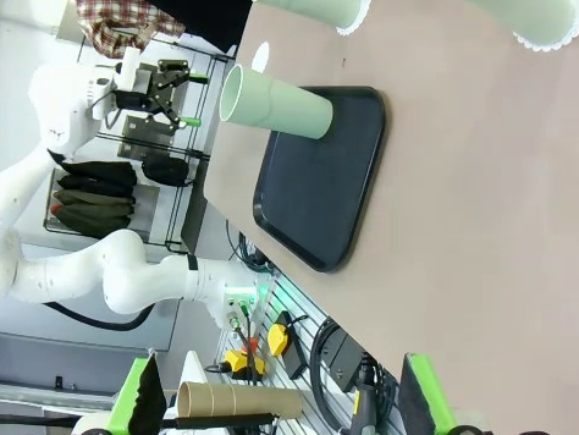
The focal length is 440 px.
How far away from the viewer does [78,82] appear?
0.69 m

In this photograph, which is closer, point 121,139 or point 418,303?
point 418,303

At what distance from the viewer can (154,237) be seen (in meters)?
4.62

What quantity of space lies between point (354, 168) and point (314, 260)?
145 millimetres

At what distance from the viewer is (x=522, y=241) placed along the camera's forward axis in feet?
1.16

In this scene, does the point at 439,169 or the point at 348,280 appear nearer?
the point at 439,169

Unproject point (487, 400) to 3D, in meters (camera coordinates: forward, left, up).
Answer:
(0.348, -0.181, -0.161)

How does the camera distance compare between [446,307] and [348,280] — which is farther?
[348,280]

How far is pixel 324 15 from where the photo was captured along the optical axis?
2.112 feet

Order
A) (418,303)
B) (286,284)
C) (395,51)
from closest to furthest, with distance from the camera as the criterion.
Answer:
(418,303) → (395,51) → (286,284)

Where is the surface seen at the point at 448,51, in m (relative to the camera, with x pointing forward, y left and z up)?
(0.468, -0.185, 0.193)

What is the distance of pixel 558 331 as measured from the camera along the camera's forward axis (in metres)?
0.30

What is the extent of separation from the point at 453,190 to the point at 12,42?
436.4 cm

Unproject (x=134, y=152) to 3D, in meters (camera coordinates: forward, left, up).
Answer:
(4.161, 1.515, 0.660)

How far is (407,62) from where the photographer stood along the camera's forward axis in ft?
1.75

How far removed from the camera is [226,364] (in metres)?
1.03

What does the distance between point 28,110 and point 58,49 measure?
0.65 metres

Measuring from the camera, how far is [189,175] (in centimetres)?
437.5

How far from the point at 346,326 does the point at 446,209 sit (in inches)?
8.16

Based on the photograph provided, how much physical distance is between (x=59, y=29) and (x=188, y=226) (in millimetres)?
2427

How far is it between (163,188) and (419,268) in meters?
4.32

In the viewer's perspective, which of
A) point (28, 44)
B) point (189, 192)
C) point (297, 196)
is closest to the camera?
point (297, 196)

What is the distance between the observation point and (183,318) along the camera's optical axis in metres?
4.39
